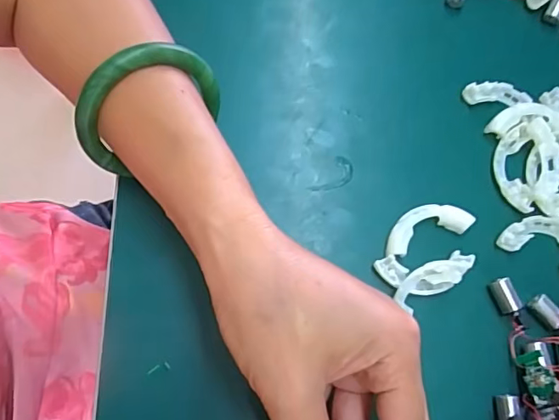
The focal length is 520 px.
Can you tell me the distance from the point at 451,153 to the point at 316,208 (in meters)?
0.095

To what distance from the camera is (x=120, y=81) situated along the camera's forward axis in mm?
255

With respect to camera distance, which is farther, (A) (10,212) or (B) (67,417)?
(A) (10,212)

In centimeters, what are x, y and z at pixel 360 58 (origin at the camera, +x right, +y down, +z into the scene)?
(5.3, -10.0, 34.2)

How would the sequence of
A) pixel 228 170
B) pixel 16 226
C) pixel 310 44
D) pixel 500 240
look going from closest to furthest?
pixel 228 170, pixel 500 240, pixel 310 44, pixel 16 226

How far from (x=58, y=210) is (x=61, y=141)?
76.6 centimetres

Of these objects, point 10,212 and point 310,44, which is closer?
point 310,44

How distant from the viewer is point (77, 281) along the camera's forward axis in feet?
1.303

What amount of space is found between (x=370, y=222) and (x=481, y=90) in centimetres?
11.5

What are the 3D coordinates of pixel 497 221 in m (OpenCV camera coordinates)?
(0.133, 0.007, 0.317)

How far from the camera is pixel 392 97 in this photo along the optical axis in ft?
1.106

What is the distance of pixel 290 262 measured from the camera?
22.1 centimetres

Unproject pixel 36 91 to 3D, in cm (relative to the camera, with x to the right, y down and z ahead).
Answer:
(-51.5, -25.1, 109.8)

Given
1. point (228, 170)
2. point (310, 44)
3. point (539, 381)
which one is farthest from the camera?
point (310, 44)

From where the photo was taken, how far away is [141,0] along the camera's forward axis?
285mm

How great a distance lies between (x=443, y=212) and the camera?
1.019ft

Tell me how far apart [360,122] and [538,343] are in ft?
0.540

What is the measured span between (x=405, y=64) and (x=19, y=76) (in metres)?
0.978

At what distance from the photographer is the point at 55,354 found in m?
0.348

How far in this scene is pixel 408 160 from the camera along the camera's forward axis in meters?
0.327

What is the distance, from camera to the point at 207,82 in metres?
0.283

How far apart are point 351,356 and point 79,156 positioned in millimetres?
1078
